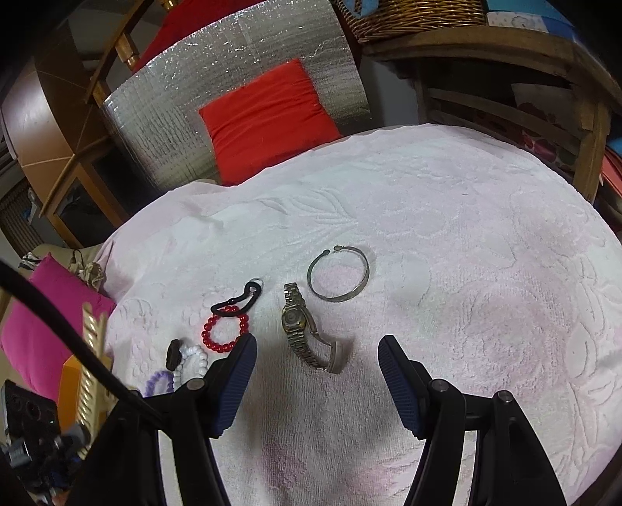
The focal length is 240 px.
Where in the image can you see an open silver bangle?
[338,272]

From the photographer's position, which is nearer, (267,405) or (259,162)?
(267,405)

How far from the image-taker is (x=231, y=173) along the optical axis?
0.662 metres

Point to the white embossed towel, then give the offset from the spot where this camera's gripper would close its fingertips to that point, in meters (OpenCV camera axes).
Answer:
[446, 217], offset (0.152, -0.103, 0.113)

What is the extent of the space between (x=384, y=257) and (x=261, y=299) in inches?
5.46

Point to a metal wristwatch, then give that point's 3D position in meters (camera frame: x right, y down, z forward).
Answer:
[301,329], at (-0.012, 0.050, 0.216)

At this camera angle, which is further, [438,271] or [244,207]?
[244,207]

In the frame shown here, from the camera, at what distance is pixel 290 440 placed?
15.6cm

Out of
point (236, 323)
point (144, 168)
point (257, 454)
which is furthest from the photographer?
point (144, 168)

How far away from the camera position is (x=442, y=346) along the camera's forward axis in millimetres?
163

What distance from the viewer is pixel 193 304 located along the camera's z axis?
299 millimetres

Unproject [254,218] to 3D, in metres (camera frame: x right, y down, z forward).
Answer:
(-0.102, -0.096, 0.389)

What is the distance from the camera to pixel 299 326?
216 millimetres

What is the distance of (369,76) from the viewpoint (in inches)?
26.93

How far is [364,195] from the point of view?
1.055 ft

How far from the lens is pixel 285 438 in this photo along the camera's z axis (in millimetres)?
158

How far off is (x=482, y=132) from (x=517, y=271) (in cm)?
71.2

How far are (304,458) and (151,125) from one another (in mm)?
1112

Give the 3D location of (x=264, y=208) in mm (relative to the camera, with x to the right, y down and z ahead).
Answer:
(-86, -114, 395)

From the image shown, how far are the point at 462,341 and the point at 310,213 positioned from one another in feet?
0.850
